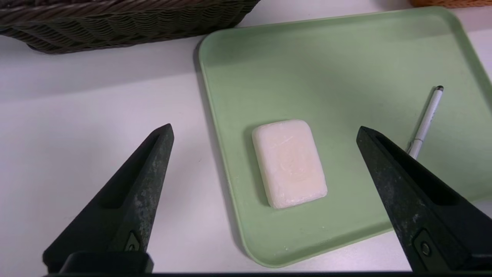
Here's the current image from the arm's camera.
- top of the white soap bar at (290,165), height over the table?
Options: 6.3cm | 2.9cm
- 2.9cm
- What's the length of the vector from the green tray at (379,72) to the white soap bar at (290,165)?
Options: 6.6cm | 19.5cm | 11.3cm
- 19.5cm
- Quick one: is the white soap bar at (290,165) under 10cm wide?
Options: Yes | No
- Yes
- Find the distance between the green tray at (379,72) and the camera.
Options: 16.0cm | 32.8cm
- 32.8cm
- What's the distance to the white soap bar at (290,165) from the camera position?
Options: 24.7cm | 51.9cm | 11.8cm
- 24.7cm
